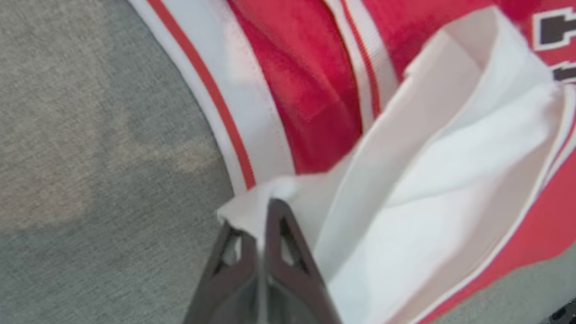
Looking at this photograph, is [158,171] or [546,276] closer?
[158,171]

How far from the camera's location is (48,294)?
0.452 feet

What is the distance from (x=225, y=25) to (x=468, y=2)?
0.297ft

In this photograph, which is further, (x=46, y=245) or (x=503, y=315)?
(x=503, y=315)

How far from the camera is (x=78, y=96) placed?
13.1 centimetres

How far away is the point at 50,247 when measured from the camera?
5.33 inches

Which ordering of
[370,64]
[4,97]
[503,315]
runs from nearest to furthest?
[4,97]
[370,64]
[503,315]

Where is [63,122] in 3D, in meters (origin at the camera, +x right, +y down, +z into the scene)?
(-0.072, -0.013, 0.130)

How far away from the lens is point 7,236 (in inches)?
5.13

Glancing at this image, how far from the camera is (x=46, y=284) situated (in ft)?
0.449

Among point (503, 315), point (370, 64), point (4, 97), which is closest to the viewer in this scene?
point (4, 97)

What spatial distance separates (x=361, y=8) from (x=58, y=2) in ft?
0.318

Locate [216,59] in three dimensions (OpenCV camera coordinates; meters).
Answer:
(-0.024, -0.035, 0.139)

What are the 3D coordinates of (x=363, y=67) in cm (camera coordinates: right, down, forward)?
(2.7, -3.3, 14.6)

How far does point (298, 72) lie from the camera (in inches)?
5.69

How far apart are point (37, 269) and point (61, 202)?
0.025 m

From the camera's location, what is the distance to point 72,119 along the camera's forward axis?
0.431 ft

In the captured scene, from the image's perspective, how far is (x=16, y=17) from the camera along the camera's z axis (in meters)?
0.122

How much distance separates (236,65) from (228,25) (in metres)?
0.013

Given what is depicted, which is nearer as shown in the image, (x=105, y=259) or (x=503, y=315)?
(x=105, y=259)

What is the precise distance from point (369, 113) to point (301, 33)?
1.46 inches

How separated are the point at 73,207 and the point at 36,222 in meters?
0.013

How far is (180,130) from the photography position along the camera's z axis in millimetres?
143
